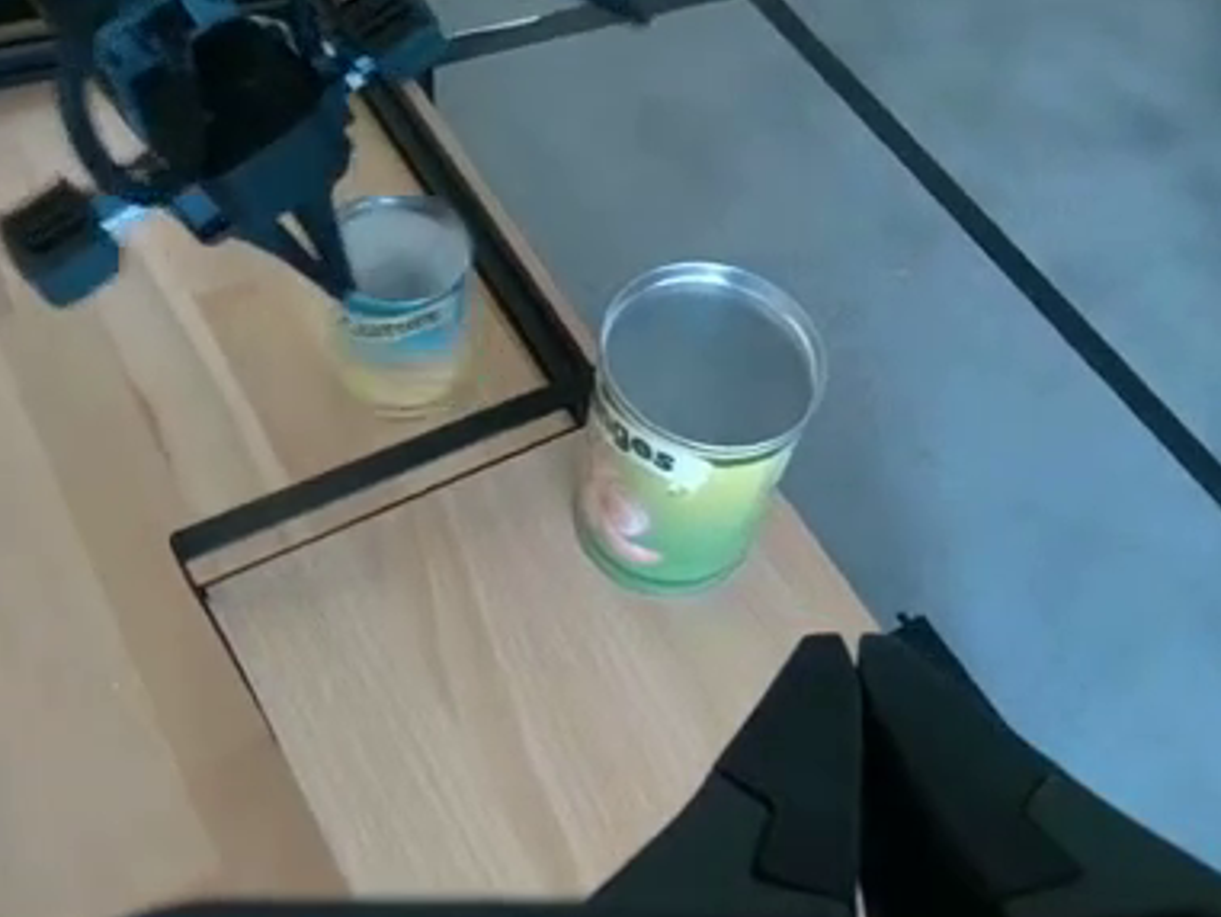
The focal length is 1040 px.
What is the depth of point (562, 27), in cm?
205.6
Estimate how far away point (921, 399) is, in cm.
174.4
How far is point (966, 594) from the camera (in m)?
1.566
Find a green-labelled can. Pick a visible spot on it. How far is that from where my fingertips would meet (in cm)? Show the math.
Where the fingertips would meet: pixel (834, 691), depth ~ 10.9 cm
Green-labelled can: pixel (709, 341), depth ~ 31.4 cm
Forward = object depth - fingertip depth = 31.4 - 10.9 = 20.5 cm
Right of the fingertips ~ -1.8 cm
Down from the fingertips ~ -7.1 cm
Straight-line distance = sqrt(forward**2 + right**2 + down**2) = sqrt(20.5**2 + (-1.8)**2 + (-7.1)**2) = 21.8 cm
